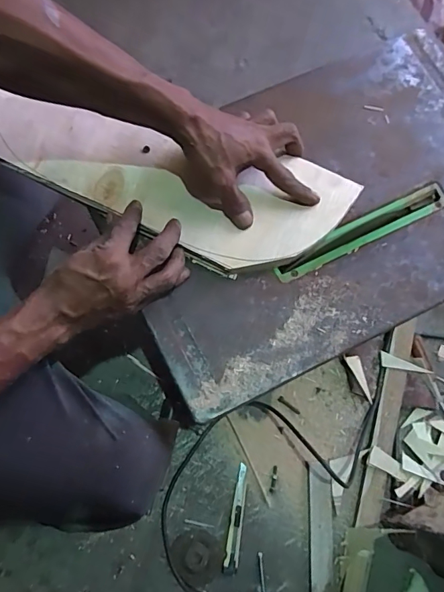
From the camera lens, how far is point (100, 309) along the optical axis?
42.5cm

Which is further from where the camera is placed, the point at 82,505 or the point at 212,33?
the point at 212,33

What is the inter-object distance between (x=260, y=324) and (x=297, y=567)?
0.406 metres

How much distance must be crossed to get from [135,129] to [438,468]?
645 mm

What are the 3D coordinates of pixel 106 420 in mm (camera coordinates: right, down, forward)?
(-123, 134, 438)

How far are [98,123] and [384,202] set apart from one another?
345mm

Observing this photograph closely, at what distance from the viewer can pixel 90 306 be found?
419mm

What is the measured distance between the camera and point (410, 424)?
2.295ft

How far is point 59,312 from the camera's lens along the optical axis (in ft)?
1.352

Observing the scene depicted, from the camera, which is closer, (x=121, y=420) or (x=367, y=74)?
(x=121, y=420)

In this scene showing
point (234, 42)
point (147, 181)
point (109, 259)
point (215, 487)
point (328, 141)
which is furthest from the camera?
point (234, 42)

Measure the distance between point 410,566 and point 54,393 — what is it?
0.582 metres

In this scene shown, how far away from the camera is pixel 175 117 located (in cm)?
41.7

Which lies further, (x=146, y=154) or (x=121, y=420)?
(x=146, y=154)

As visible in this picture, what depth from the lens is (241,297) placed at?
487 mm

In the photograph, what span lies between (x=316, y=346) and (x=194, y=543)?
372 millimetres

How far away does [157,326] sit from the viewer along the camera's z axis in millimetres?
465

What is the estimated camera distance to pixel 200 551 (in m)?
0.607

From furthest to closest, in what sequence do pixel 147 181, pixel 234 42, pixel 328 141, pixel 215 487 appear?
pixel 234 42 → pixel 215 487 → pixel 328 141 → pixel 147 181

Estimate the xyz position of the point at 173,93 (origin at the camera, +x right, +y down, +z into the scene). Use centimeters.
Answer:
(-4.7, -18.0, 41.8)

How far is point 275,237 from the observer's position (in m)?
0.486

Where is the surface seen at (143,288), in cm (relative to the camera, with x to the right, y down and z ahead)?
(-8.1, -0.3, 43.7)

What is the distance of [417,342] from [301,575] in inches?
16.27
